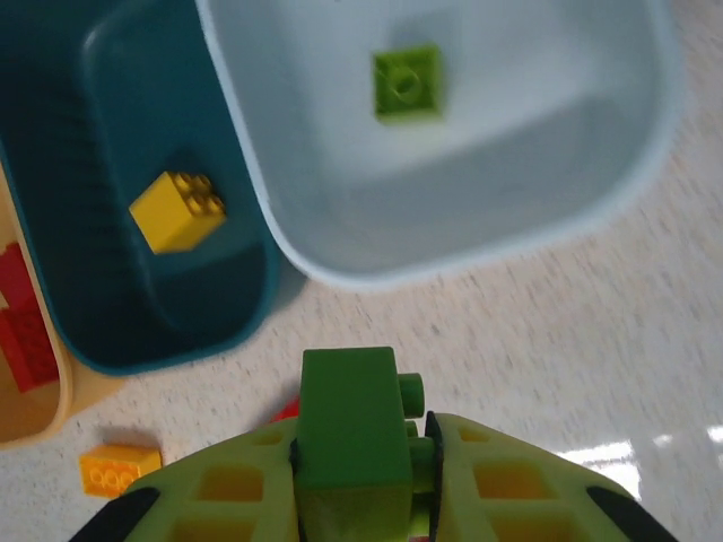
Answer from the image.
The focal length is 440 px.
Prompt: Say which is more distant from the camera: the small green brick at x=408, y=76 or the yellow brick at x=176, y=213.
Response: yellow brick

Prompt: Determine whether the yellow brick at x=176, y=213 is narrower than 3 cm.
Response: No.

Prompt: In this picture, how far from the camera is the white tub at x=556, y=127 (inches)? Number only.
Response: 8.2

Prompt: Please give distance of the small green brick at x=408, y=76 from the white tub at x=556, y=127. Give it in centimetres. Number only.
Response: 7.4

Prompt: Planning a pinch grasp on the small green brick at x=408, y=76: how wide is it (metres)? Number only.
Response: 0.031

